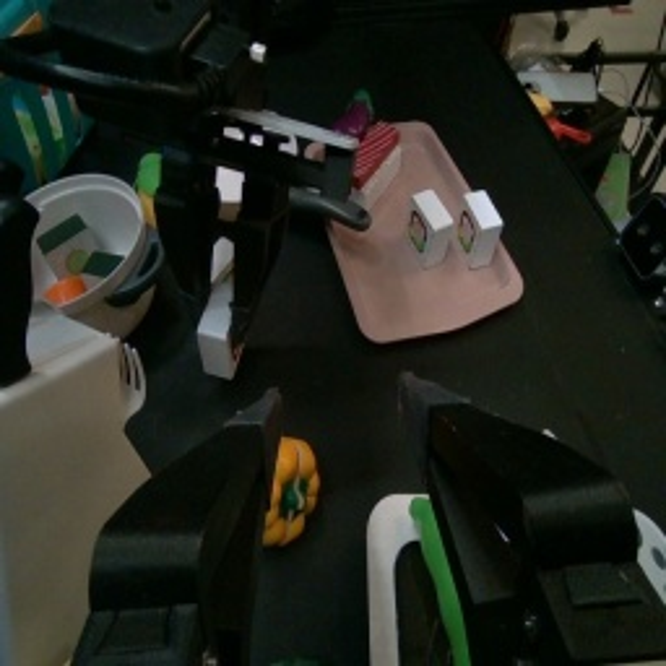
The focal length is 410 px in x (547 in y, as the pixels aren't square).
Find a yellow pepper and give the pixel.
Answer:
[295, 487]

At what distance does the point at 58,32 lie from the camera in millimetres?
134

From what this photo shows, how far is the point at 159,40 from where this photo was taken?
13.6cm

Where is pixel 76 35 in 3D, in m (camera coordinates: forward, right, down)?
(0.133, -0.085, -0.074)

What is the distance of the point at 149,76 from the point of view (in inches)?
5.52

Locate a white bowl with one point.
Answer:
(92, 235)

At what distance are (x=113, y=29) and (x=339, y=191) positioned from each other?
99 millimetres

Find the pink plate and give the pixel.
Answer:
(391, 308)

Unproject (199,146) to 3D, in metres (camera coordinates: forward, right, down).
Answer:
(0.186, -0.062, -0.065)

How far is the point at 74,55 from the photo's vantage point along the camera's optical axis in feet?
0.451

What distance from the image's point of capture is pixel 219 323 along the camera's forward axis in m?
0.290

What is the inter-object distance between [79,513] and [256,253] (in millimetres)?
129

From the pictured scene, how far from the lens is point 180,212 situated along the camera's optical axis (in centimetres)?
19.8

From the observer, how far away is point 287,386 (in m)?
0.347

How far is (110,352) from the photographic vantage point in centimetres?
17.5
